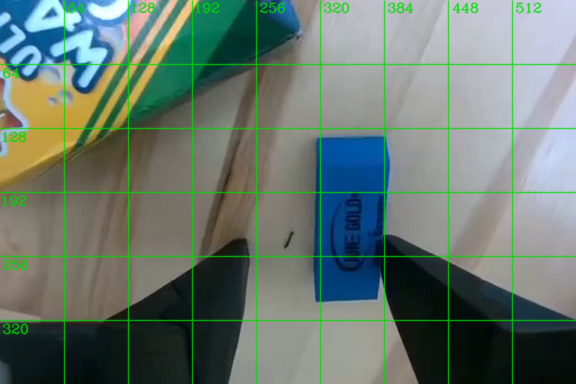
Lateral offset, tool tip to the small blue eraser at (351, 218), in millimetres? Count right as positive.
11

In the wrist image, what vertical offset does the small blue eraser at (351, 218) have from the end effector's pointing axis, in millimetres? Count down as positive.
-12

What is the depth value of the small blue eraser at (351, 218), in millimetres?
105

